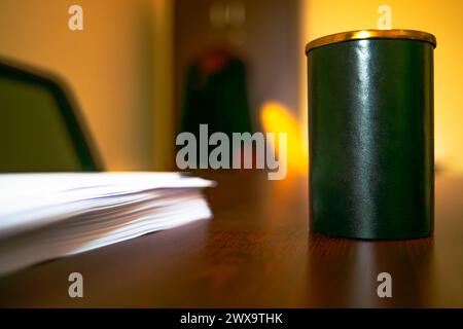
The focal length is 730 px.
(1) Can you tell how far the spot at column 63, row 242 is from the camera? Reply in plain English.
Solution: The camera is 13.1 in from the spot at column 63, row 242.
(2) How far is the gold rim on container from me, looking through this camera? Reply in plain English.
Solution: I'd estimate 14.7 in.
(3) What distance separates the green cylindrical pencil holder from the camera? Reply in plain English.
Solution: 14.8 in, roughly.
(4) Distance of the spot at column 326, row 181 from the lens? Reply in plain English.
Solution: Depth: 15.4 in.
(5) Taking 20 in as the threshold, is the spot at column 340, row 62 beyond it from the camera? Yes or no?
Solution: No.
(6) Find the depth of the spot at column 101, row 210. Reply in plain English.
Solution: It's roughly 13.9 in from the lens.
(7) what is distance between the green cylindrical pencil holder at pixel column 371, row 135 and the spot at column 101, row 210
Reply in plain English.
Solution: The distance is about 5.6 in.
